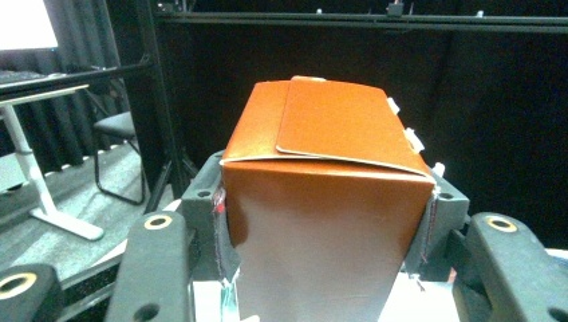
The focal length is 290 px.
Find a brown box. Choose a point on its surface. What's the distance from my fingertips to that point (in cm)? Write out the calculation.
Where the fingertips would meet: pixel (308, 180), depth ≈ 11.4 cm
Brown box: pixel (328, 180), depth ≈ 7.6 cm
Ahead = object depth − fingertip depth = 7.6 − 11.4 = -3.8 cm
Right of the fingertips ≈ 0.2 cm
Down from the fingertips ≈ -0.2 cm
Total distance = √(ahead² + right² + down²) = √((-3.8)² + 0.2² + (-0.2)²) = 3.8 cm
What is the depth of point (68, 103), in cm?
199.2
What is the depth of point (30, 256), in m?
1.31
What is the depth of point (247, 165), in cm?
7.6
